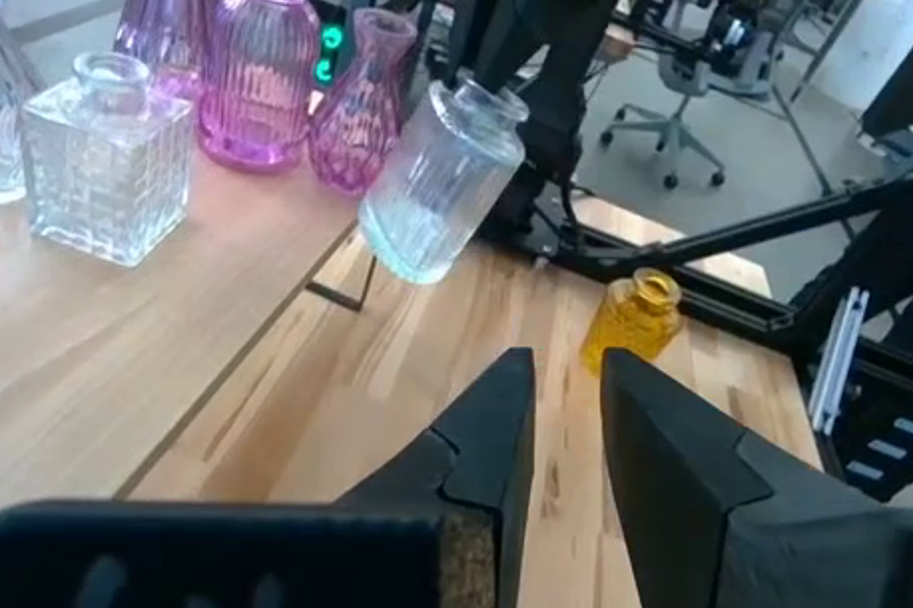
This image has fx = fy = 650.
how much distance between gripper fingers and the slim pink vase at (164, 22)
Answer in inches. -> 14.9 in
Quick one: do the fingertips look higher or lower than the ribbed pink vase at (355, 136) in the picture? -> lower
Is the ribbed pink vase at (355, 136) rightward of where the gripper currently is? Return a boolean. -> false
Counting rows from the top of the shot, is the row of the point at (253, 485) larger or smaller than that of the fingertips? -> larger
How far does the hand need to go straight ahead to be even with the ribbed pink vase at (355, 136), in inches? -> 11.8 in
